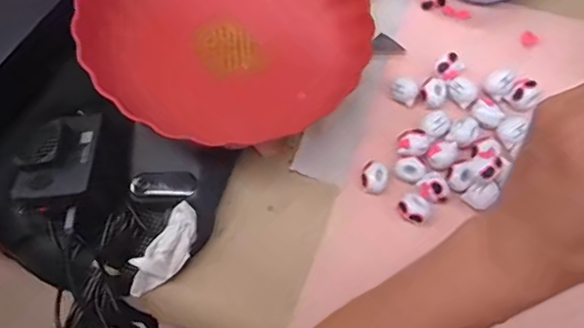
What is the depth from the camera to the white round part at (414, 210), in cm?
41.7
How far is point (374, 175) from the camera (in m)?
0.42
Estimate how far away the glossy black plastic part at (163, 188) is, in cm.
44.3
